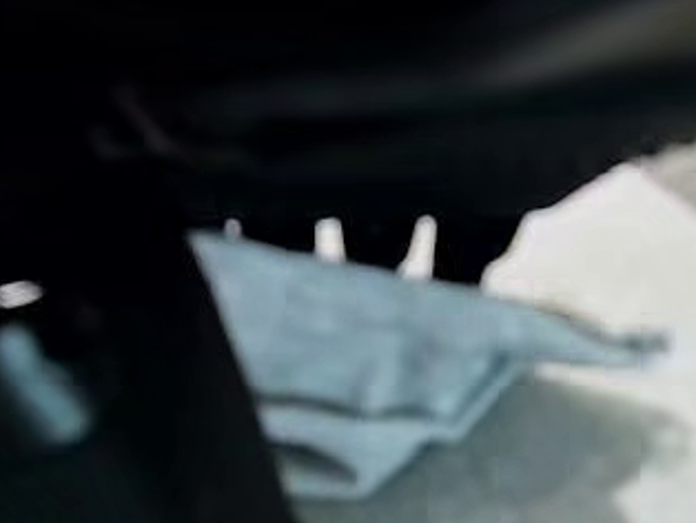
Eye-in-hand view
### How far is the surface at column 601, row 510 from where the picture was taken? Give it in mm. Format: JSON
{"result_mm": 130}

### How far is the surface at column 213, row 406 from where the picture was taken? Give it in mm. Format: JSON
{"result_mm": 71}

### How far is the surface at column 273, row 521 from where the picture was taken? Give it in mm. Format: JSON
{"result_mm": 83}

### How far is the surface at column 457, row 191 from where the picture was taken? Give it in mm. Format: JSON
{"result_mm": 77}

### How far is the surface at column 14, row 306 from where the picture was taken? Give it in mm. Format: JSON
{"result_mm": 62}

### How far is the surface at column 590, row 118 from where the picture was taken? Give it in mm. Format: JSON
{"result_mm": 69}

